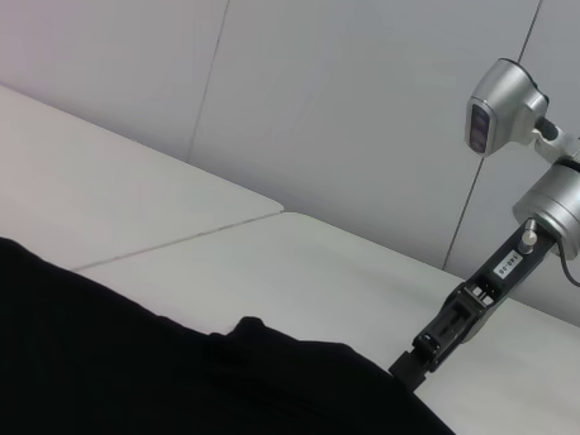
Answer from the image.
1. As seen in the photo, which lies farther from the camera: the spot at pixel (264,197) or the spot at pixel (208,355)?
spot at pixel (264,197)
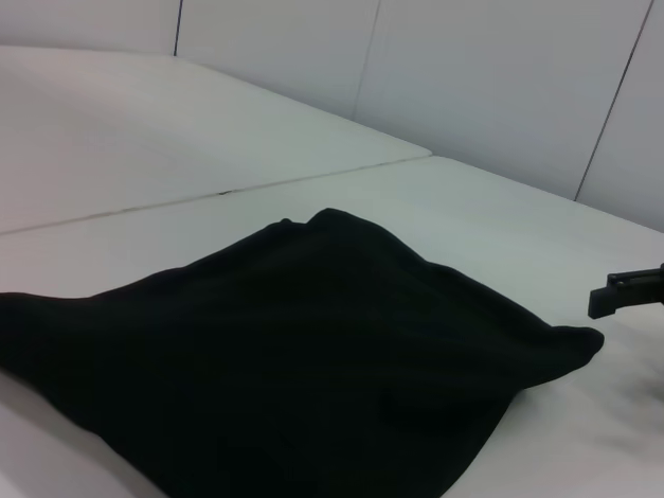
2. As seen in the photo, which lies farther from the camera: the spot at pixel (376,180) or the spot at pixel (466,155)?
spot at pixel (466,155)
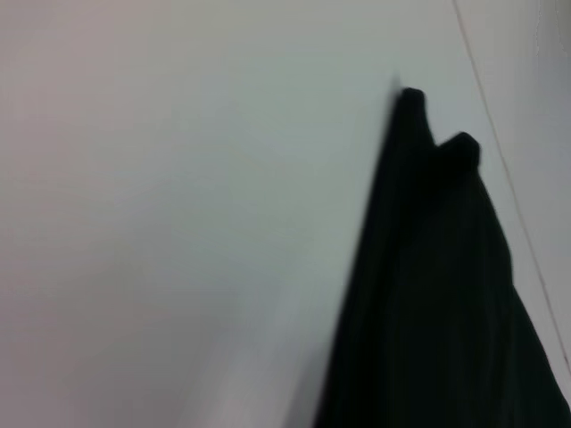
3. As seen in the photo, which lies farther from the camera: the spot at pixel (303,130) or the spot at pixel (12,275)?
spot at pixel (303,130)
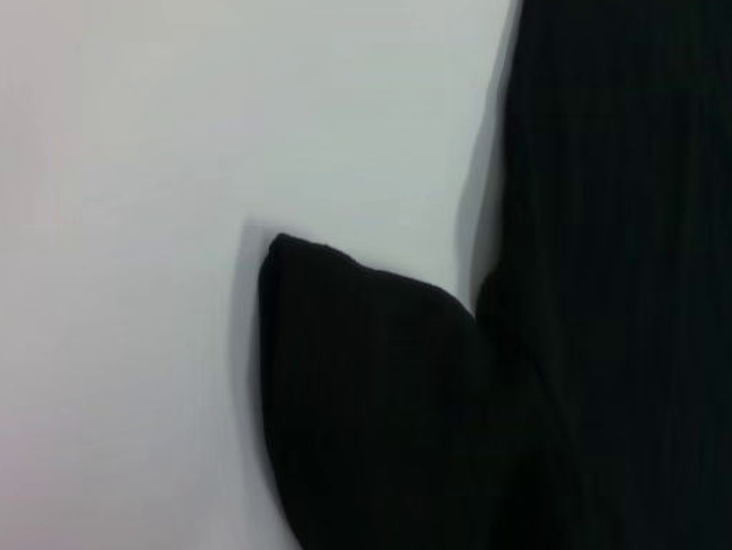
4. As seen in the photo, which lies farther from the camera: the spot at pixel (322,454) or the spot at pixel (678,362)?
spot at pixel (678,362)
